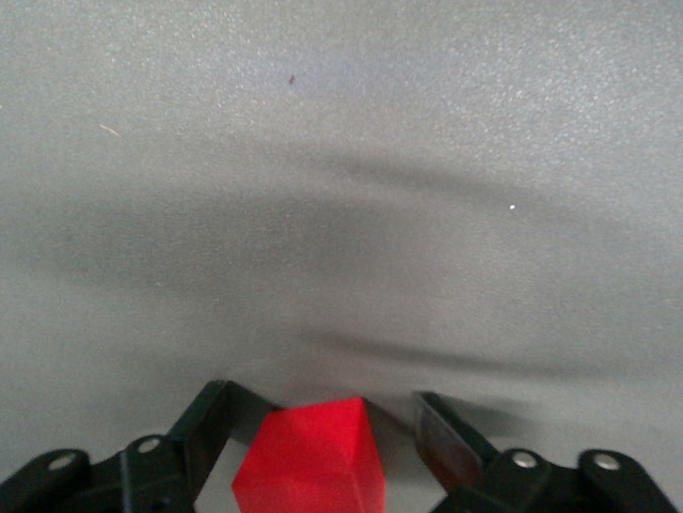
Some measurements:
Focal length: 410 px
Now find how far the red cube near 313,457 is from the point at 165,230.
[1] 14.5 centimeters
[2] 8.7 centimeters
[2] 8.7 centimeters
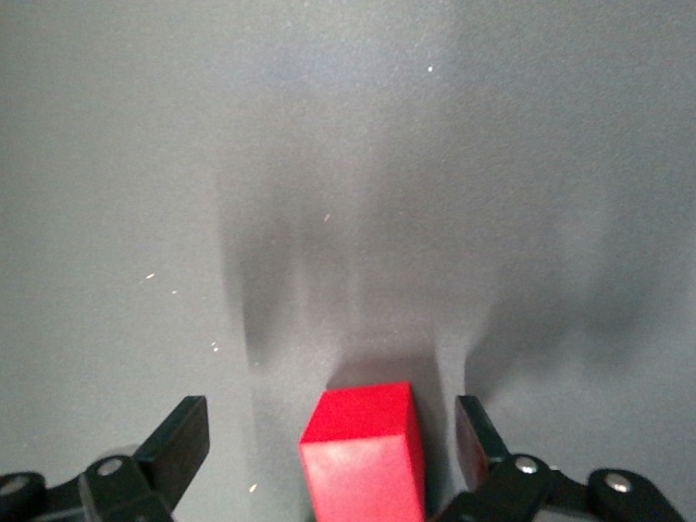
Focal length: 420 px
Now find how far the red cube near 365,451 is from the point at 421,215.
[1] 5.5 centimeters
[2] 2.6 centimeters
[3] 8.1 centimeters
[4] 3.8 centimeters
[3] 8.1 centimeters
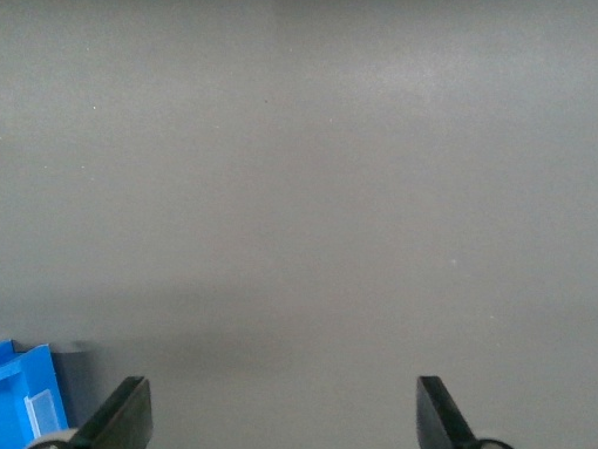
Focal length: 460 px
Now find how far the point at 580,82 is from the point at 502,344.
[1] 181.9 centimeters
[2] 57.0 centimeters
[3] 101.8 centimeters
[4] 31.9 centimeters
[4] 31.9 centimeters
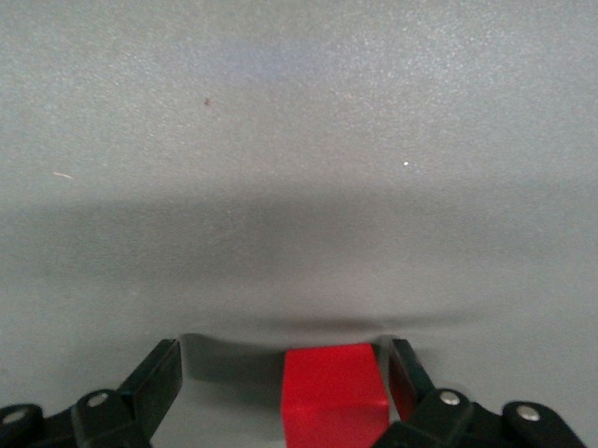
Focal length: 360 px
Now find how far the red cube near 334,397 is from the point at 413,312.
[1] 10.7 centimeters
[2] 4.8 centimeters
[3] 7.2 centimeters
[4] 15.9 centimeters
[2] 4.8 centimeters
